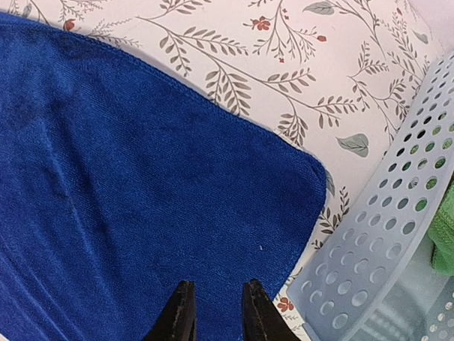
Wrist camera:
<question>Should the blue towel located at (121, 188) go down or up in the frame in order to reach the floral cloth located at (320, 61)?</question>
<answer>Up</answer>
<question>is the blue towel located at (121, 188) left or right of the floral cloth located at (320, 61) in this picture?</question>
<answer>Left</answer>
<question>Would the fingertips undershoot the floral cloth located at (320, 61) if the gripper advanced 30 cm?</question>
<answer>No</answer>
